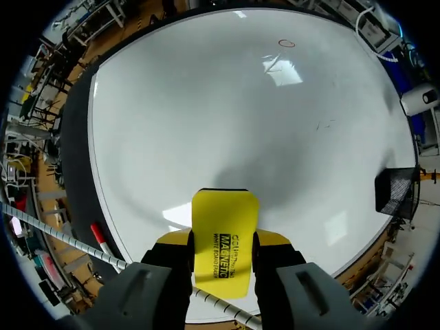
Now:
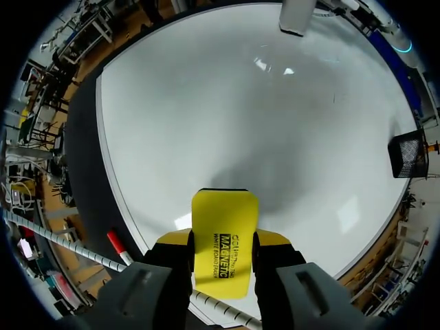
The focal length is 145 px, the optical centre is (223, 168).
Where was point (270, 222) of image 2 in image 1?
hidden
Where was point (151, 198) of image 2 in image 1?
[126, 203]
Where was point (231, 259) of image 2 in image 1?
moved
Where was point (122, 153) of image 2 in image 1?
[105, 159]
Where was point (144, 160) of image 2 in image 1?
[122, 169]
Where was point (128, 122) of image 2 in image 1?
[112, 130]
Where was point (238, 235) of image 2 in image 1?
moved
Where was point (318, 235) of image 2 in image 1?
hidden
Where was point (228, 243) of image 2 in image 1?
moved
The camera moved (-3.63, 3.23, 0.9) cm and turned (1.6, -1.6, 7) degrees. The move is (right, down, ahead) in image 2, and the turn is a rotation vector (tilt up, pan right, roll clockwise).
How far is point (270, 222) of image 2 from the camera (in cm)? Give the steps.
In image 1: hidden, so can't triangulate
Depth ~ 14.7 cm
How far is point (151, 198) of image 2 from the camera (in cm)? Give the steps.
In image 1: (126, 203)
Lens distortion: too large to triangulate
Depth ~ 15.6 cm
